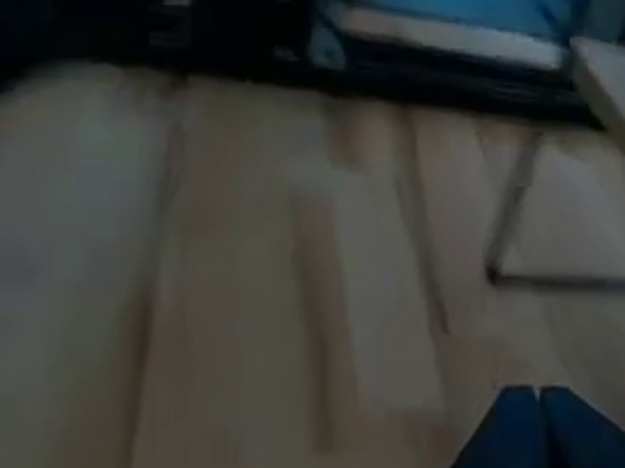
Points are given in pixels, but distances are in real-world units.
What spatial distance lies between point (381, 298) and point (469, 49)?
1.229ft

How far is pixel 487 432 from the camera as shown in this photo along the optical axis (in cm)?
8.5

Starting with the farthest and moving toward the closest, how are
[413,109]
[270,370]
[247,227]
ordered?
1. [413,109]
2. [247,227]
3. [270,370]

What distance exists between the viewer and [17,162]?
46.2cm

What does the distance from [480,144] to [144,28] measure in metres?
0.319

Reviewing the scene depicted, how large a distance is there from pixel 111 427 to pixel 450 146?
33.0cm

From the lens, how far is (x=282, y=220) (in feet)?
1.476

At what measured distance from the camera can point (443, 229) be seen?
0.465 meters

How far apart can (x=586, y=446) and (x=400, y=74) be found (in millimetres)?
539

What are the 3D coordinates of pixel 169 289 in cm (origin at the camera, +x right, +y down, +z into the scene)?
(-6.8, 2.8, 39.0)

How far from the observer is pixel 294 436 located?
324mm

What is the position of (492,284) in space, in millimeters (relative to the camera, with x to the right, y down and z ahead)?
(104, 29, 425)

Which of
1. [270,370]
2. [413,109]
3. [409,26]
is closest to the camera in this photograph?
[270,370]

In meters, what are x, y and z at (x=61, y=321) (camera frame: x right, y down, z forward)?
(-0.111, 0.041, 0.365)

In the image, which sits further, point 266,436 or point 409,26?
point 409,26

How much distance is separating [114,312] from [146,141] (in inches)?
6.18

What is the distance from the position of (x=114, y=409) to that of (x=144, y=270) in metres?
0.090

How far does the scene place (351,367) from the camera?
1.182 feet

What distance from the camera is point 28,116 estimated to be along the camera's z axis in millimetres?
504

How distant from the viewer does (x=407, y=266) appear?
16.93 inches

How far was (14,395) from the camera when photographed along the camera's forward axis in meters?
0.328

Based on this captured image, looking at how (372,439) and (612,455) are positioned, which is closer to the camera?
(612,455)
